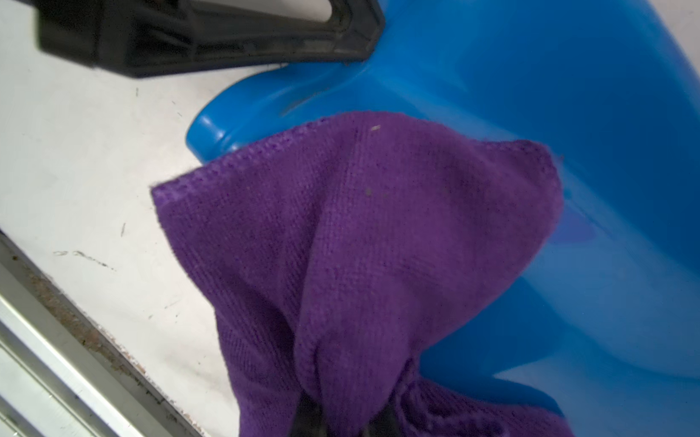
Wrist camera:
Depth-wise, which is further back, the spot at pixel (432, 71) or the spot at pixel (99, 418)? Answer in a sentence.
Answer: Comparing the spot at pixel (99, 418) and the spot at pixel (432, 71), the more distant object is the spot at pixel (99, 418).
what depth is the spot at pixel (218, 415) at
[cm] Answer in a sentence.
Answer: From the lens, the spot at pixel (218, 415) is about 13.9cm away.
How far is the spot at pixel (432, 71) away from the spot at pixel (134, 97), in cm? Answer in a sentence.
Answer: The distance from the spot at pixel (432, 71) to the spot at pixel (134, 97) is 11.6cm.
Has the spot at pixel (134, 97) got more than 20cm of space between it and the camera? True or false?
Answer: false
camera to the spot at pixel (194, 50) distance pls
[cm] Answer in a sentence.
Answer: The spot at pixel (194, 50) sits 6.8cm from the camera.
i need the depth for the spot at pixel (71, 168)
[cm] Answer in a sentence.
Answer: Seen from the camera, the spot at pixel (71, 168) lies at a depth of 11.5cm.
